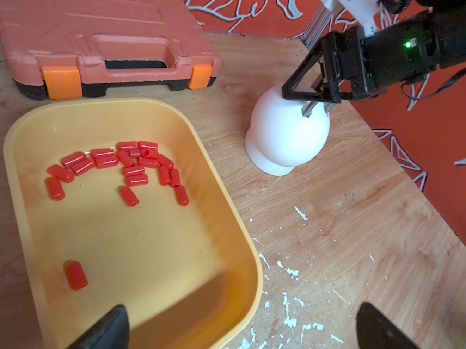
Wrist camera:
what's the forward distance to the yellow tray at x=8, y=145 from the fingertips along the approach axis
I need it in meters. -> Roughly 0.122m.
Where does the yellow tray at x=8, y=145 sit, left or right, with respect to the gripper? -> Left.
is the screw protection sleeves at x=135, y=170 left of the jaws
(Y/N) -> Y.
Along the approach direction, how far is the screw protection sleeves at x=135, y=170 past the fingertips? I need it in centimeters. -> Roughly 19.7cm.
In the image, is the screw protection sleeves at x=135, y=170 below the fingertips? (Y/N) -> N.
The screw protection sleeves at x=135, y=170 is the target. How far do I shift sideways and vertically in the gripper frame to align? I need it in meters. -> Left by 0.127m, then down by 0.030m.
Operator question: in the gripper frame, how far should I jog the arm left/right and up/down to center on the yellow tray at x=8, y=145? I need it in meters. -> Left by 0.189m, then up by 0.026m.
